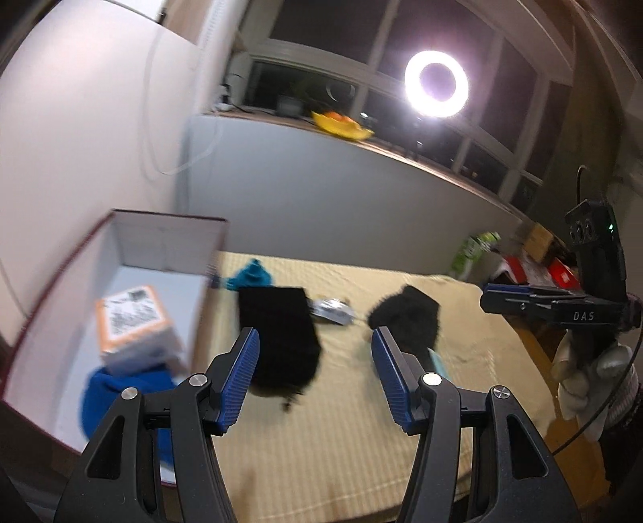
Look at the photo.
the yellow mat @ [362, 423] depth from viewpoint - 232 mm
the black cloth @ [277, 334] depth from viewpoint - 285 mm
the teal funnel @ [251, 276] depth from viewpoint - 342 mm
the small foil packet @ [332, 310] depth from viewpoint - 337 mm
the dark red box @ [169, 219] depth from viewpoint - 283 mm
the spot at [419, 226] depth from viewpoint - 874 mm
